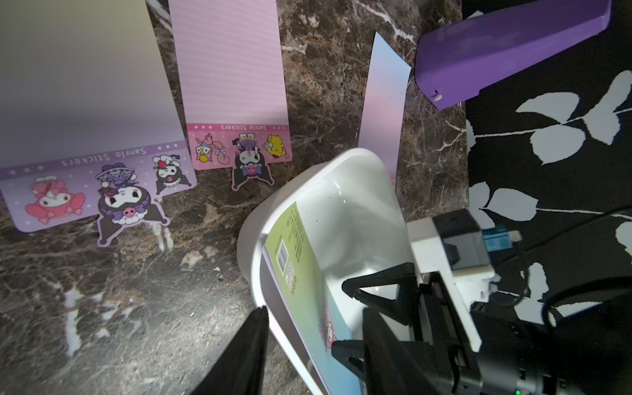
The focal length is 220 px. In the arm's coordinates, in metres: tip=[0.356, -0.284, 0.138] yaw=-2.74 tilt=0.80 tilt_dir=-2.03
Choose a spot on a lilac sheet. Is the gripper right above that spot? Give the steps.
Lilac sheet: at (85, 102)
Where the gripper would land: (260, 282)
Error right in the image ~ -0.085 m
Error up in the image ~ 0.104 m
Image right, in the arm's axes = (cos(yaw), sin(yaw)) = (cos(-2.74), sin(-2.74)) = (-0.920, -0.391)
Image up, in the arm's axes = (-sin(yaw), cos(yaw)) = (0.391, -0.920)
Move = error right * image right + error up * image up = -0.085 * (-0.920, -0.391) + 0.104 * (0.391, -0.920) = (0.119, -0.062) m
Target = tip + move = (0.356, -0.284) + (0.119, -0.062) = (0.475, -0.346) m
Length of the move = sqrt(0.119**2 + (-0.062)**2) = 0.134 m
Lined up (within 0.02 m)? 0.134 >= 0.02, so no
